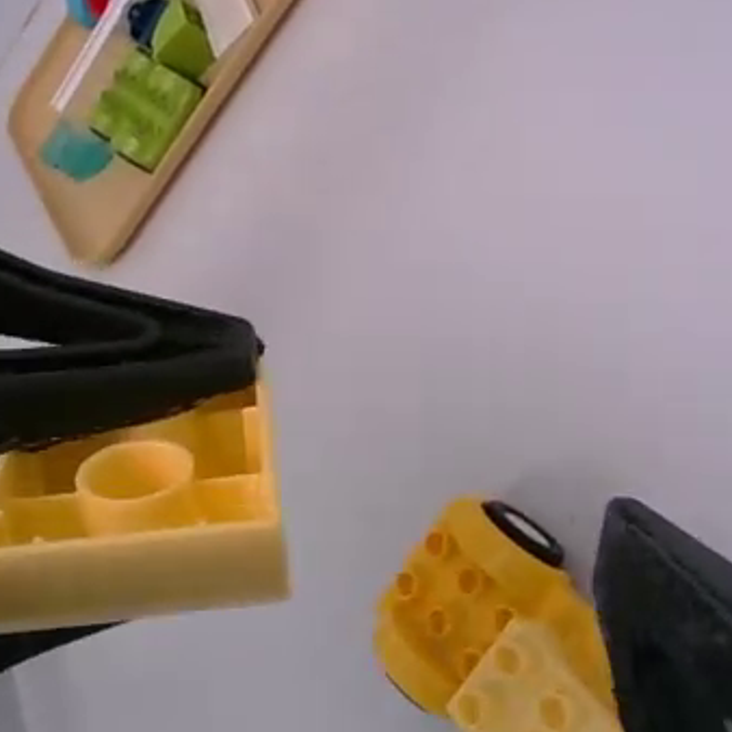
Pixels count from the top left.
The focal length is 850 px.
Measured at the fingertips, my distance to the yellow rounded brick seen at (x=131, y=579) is 2 centimeters.
